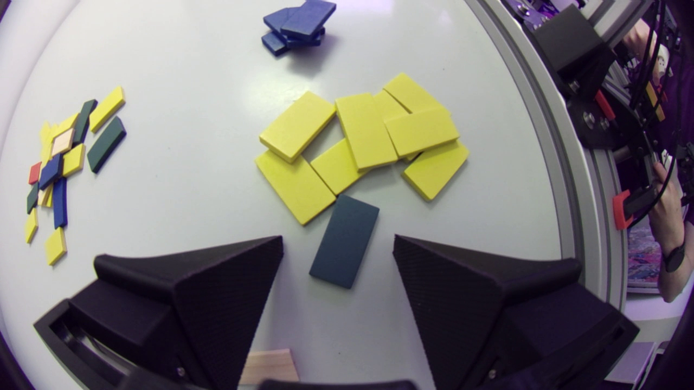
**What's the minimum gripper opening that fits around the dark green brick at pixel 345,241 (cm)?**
2.1cm

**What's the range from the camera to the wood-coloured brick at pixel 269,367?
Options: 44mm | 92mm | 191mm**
92mm

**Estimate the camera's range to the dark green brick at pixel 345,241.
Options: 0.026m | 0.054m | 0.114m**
0.114m

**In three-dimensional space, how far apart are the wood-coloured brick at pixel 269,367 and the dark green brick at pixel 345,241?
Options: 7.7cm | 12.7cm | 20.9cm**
7.7cm

